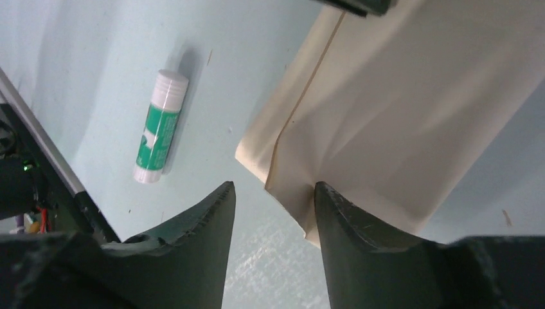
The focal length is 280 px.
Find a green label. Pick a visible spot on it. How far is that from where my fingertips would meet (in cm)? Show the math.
Where the fingertips would meet: at (273, 187), depth ≈ 14.9 cm
Green label: at (161, 119), depth ≈ 18.3 cm
Ahead = object depth − fingertip depth = 18.3 − 14.9 = 3.4 cm
Right of the fingertips ≈ -7.4 cm
Down from the fingertips ≈ -4.1 cm
Total distance = √(ahead² + right² + down²) = √(3.4² + (-7.4)² + (-4.1)²) = 9.1 cm
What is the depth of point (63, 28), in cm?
24.6
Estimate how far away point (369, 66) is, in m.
0.13
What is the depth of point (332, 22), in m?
0.13
